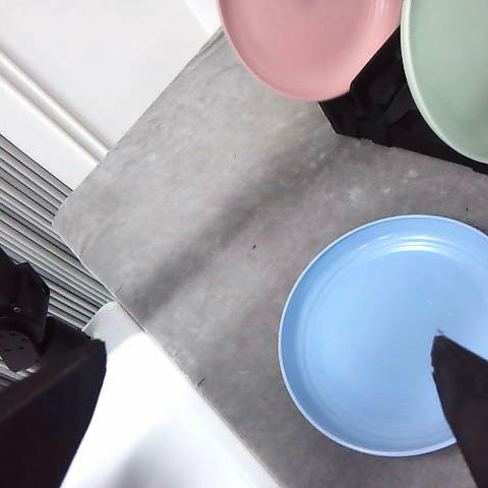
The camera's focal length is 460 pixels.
Prompt: How far are the tips of the gripper jaws from the green plate seen at (475, 71)? In inches, please.
Response: 13.4

Prompt: Operator question: is the pink plate seen at (307, 42) to the gripper's left in this view?
Response: Nope.

Prompt: Is the gripper going to be short of the pink plate seen at (307, 42) even after moving 30 in in the direction it points?
Response: Nope.

Prompt: Compared with the jaws, is the rack seen at (363, 113) on the left or the right?
Response: right

Prompt: I need to line up with the blue plate seen at (404, 329). How far sideways? In inches, please. Use signs: + is right.
Response: +4.3

Prompt: Project the fingertip-to-rack seen at (363, 113) vector onto the approach axis: how long is it? In inches, please.
Response: 16.0

Prompt: Advance the TCP 20 in along its approach direction: would it remain short of the blue plate seen at (404, 329)?
Response: Nope.

